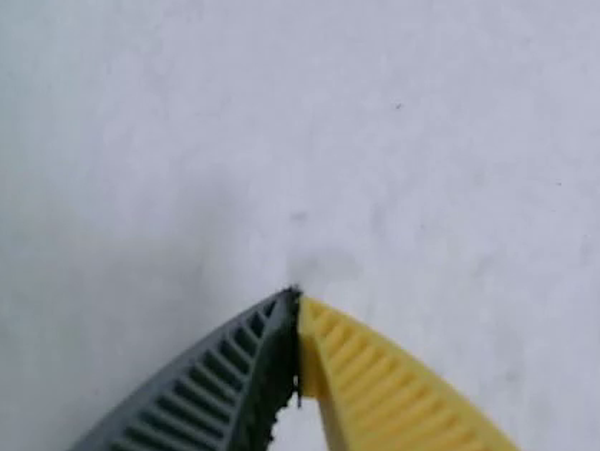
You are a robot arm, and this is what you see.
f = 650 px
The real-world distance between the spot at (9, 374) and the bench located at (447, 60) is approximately 13.2cm.
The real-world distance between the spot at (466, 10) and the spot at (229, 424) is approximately 12.9cm.
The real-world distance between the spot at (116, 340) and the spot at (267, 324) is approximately 5.1cm.
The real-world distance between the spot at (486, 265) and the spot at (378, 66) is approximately 5.9cm.
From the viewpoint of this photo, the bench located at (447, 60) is 16.9cm away.
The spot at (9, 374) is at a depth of 15.3cm.
